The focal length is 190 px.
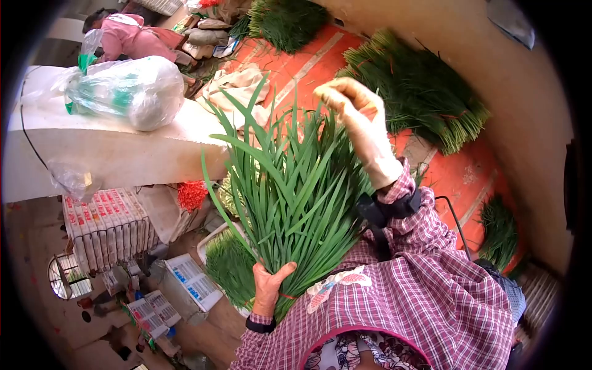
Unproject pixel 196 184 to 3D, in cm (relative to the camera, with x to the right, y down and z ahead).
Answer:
(-53.6, -1.3, 98.1)

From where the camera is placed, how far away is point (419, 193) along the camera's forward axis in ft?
0.769

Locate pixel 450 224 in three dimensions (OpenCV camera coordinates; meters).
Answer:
(1.207, 0.281, 1.023)

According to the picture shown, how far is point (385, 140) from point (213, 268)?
50.45 inches

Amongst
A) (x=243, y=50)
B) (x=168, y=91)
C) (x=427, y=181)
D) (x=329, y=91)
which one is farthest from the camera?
(x=243, y=50)

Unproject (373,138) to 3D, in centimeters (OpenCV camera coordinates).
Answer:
(9.6, -5.6, 19.9)

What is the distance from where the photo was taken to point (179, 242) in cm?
177.8

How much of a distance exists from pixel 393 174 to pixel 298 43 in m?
1.435

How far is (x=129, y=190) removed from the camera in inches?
58.61

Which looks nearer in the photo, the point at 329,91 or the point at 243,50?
the point at 329,91

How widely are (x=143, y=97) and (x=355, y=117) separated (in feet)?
1.930

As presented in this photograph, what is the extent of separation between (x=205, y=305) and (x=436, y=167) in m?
2.204

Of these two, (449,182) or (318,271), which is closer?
(318,271)

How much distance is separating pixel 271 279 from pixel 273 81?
4.700ft

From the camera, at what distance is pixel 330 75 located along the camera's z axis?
125.9 cm

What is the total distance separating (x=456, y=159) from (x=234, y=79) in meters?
1.768

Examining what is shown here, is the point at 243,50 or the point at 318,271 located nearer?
the point at 318,271

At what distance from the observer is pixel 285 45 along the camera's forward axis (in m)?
1.185

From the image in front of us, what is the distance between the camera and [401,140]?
106.5 centimetres

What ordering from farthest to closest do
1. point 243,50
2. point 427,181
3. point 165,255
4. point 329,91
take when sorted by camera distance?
point 165,255 → point 243,50 → point 427,181 → point 329,91

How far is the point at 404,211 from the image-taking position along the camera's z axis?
9.30 inches

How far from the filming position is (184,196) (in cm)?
89.2

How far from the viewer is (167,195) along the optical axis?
5.176 ft
